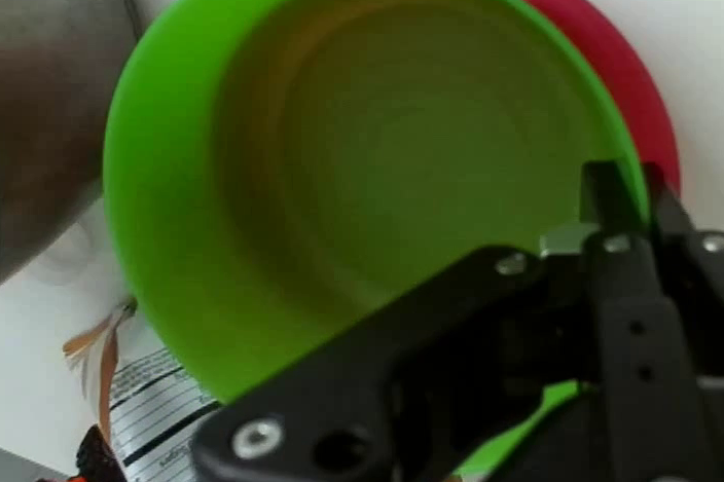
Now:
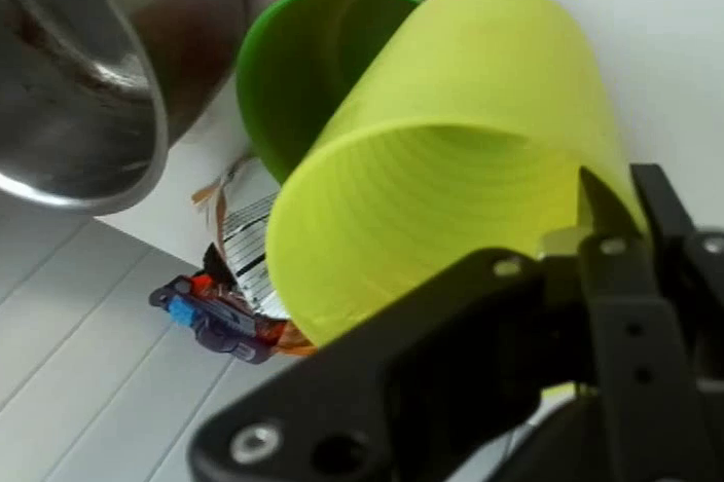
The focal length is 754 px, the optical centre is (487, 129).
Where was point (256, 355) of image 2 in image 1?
out of view
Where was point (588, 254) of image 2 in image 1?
on the gripper
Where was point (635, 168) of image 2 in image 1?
moved
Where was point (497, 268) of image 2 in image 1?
on the gripper
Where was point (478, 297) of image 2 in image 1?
on the gripper
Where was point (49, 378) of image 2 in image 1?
out of view
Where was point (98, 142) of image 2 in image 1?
out of view
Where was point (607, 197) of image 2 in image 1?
on the gripper
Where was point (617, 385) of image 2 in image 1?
on the gripper
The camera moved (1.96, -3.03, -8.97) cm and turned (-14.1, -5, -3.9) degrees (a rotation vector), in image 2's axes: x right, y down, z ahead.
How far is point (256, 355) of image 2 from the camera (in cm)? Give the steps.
Match in image 1: out of view, so can't triangulate
Depth ≈ 40.8 cm
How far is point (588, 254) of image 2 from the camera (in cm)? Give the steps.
Match in image 1: it moves with the camera, so can't triangulate
Depth ≈ 12.6 cm
